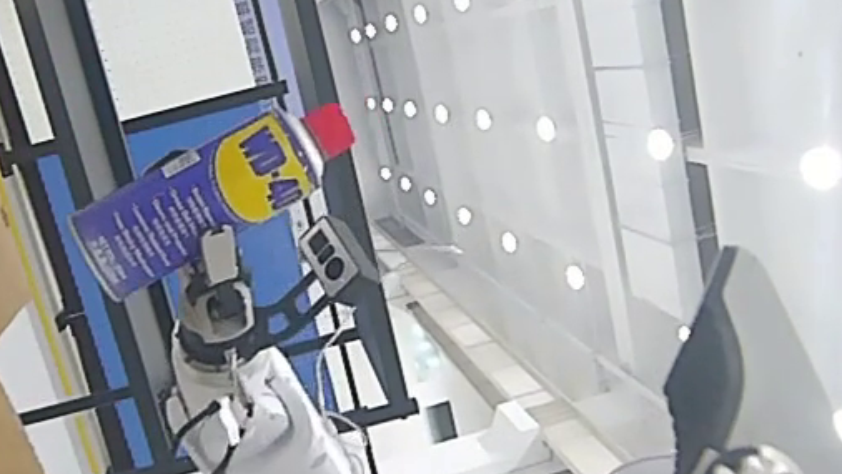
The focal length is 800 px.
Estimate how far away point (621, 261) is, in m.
6.298
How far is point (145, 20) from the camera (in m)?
3.020
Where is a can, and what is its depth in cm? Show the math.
Pixel: (255, 170)
Opposite edges: (87, 262), (345, 117)
Apparent size = sqrt((345 - 87)^2 + (262 - 117)^2) = 296 px
Actual size ≈ 19.5 cm
Distance = focal length * actual size / apparent size = 800 * 19.5 / 296 = 52.7 cm
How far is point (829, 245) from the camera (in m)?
4.856
